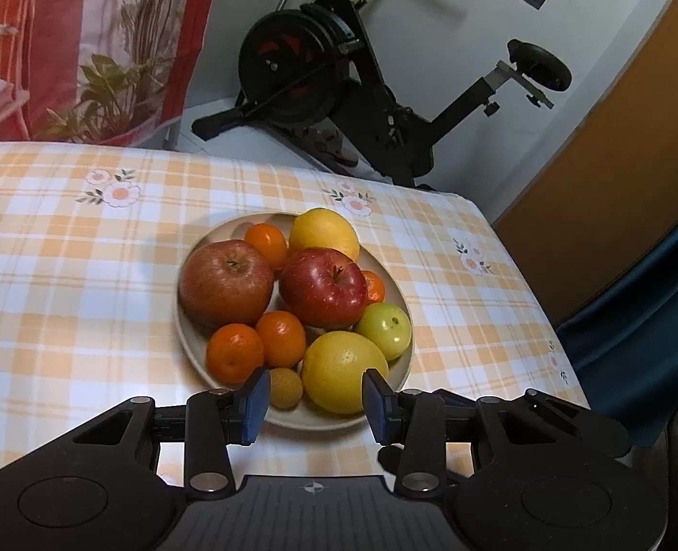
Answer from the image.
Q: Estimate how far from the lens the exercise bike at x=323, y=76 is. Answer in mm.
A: Roughly 1098 mm from the viewpoint.
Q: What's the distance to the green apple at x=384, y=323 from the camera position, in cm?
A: 27.2 cm, roughly.
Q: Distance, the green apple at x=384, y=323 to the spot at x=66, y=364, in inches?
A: Somewhere around 9.3 in.
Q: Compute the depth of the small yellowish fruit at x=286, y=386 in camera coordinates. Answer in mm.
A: Roughly 226 mm.
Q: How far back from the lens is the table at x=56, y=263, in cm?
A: 22.3 cm or so.
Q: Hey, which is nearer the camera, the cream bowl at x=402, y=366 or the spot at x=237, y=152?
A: The nearer one is the cream bowl at x=402, y=366.
